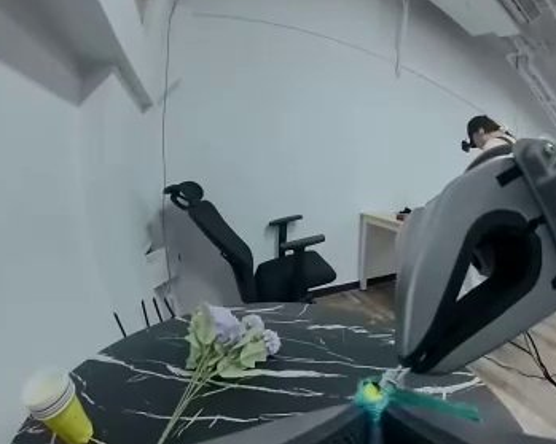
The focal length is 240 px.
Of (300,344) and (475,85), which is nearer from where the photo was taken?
(300,344)

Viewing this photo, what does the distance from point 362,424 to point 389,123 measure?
2.329 m

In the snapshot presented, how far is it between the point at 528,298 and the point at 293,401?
1.082 ft

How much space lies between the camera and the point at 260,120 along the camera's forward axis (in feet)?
5.594

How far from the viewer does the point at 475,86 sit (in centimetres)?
217.3

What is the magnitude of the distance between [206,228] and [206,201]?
1.380 ft

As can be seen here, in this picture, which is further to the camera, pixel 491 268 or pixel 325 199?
pixel 325 199

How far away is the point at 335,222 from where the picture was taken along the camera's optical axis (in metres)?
1.999

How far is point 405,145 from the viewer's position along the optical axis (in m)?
2.069

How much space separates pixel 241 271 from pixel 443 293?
140.8 cm

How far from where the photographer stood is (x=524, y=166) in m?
0.078

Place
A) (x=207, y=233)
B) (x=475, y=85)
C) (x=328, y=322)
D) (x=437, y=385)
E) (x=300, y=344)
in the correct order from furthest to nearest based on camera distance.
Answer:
(x=475, y=85)
(x=207, y=233)
(x=328, y=322)
(x=300, y=344)
(x=437, y=385)

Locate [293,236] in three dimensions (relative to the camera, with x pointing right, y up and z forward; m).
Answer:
(0.119, -0.108, 1.917)

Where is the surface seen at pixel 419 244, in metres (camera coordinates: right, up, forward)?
(0.057, -0.007, 0.088)

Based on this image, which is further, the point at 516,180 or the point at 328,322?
the point at 328,322

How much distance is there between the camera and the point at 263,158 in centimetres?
175.3

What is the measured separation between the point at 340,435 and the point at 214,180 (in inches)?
67.63

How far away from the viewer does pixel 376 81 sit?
187.9cm

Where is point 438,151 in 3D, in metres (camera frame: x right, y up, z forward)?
(1.605, 0.845, 2.206)

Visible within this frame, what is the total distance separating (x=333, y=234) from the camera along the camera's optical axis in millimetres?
2022

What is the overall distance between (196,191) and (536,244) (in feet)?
5.209

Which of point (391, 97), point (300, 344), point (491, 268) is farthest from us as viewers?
point (391, 97)

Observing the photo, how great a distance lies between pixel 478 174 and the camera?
85 mm
